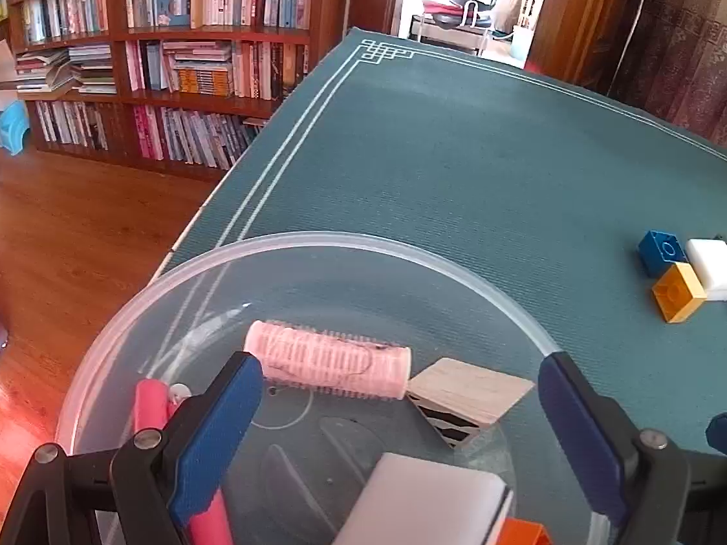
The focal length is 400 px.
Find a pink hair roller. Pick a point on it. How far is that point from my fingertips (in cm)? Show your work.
Where the fingertips would meet: at (398, 352), depth ~ 13.1 cm
Pink hair roller: at (330, 361), depth ~ 15.5 cm
Ahead = object depth - fingertip depth = 15.5 - 13.1 = 2.4 cm
Right of the fingertips ~ -2.8 cm
Down from the fingertips ~ 1.1 cm
Distance = sqrt(ahead**2 + right**2 + down**2) = sqrt(2.4**2 + (-2.8)**2 + 1.1**2) = 3.8 cm
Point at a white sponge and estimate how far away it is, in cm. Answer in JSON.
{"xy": [414, 532], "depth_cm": 10.3}
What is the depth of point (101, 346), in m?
0.13
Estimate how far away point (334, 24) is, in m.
1.00
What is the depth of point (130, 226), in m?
1.12
